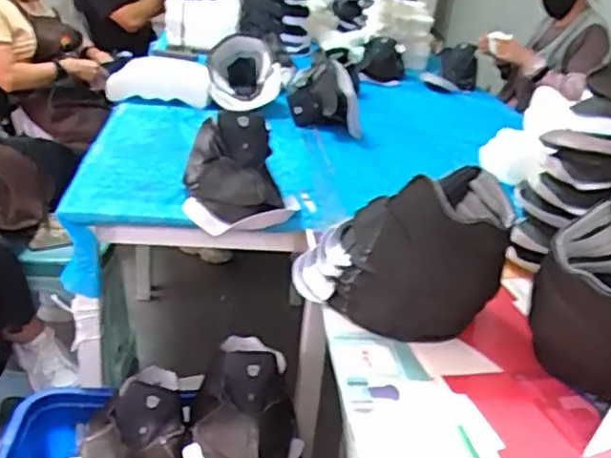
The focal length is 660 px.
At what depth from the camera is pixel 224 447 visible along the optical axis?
1.069 metres

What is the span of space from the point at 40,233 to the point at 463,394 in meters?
1.123

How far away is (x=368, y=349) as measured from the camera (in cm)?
83.0

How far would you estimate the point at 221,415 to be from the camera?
110.2cm

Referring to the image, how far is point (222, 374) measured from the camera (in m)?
1.109

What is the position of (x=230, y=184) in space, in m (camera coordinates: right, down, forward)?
(-0.131, -0.077, 1.149)

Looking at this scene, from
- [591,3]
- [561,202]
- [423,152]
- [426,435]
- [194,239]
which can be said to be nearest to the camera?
[426,435]

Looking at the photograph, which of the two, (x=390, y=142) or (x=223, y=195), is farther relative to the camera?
(x=390, y=142)

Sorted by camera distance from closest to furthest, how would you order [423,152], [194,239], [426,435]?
[426,435]
[194,239]
[423,152]

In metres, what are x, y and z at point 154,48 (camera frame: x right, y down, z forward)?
(-0.552, -0.660, 2.403)

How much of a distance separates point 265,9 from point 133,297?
1.322m

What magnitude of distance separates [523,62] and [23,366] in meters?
2.028

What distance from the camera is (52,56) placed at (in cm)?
223.6

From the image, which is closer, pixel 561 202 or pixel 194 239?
pixel 561 202

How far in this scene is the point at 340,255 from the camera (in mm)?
897

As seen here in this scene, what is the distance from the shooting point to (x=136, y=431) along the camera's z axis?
108.1cm

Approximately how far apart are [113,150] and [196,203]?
33.4cm

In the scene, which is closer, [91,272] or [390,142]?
[91,272]

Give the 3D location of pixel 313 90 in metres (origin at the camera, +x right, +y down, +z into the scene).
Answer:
(0.021, -0.355, 1.682)

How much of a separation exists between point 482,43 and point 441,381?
209.4 cm

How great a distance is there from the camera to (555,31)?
2.546 metres

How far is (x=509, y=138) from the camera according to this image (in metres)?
1.526

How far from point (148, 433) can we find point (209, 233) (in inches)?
13.58
